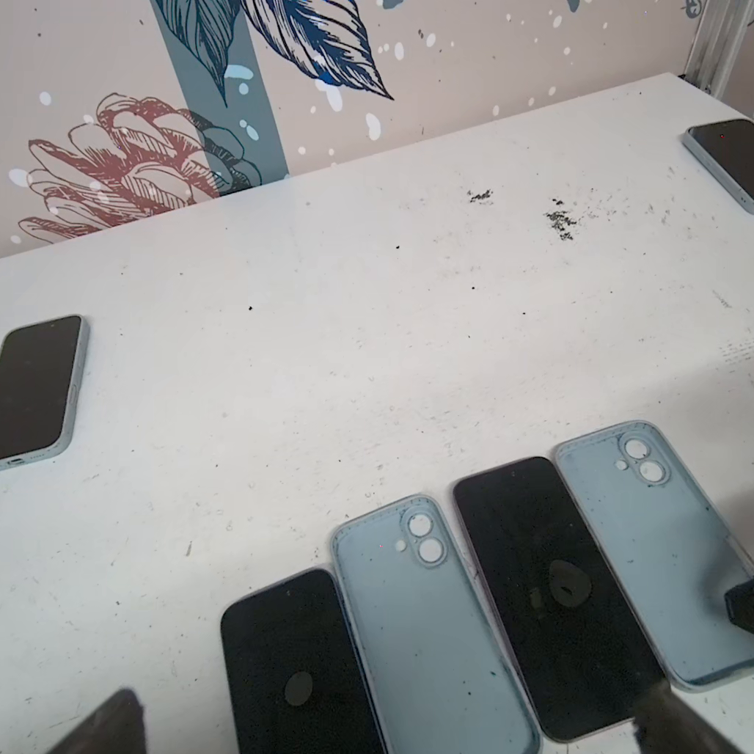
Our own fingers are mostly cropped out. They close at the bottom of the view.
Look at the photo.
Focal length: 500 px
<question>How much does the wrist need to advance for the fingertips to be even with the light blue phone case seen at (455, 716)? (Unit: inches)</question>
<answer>4.2 in</answer>
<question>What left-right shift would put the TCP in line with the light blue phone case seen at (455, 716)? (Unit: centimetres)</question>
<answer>3.8 cm right</answer>
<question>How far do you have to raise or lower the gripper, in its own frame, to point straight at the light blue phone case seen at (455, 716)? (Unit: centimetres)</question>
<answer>15.5 cm down</answer>
